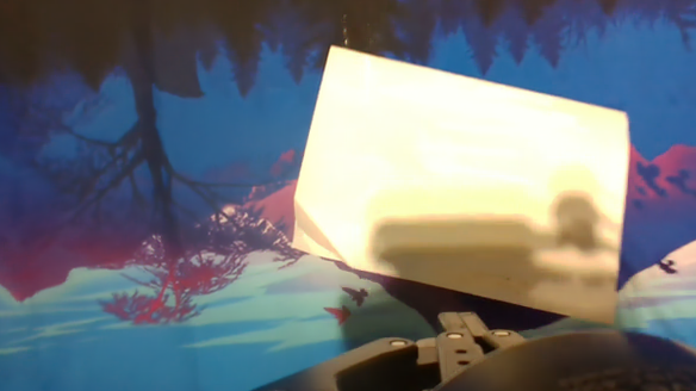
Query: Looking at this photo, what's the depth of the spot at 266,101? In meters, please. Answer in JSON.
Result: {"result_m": 0.387}
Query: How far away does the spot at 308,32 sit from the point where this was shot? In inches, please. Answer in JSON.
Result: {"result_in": 15.0}
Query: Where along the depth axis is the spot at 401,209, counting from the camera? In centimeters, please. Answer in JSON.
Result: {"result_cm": 34.5}
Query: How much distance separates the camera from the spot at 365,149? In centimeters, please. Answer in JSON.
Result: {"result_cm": 35.5}
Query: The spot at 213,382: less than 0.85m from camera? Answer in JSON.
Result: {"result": true}
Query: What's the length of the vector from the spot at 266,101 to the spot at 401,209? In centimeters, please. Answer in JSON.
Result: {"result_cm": 12.6}
